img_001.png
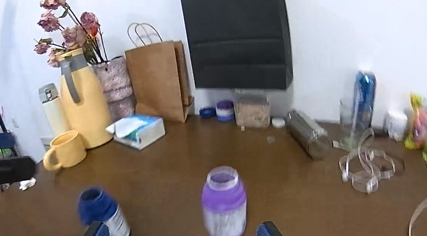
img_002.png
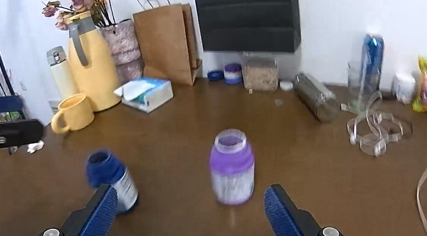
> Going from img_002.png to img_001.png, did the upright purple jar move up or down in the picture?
Down
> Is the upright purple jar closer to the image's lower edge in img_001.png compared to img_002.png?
Yes
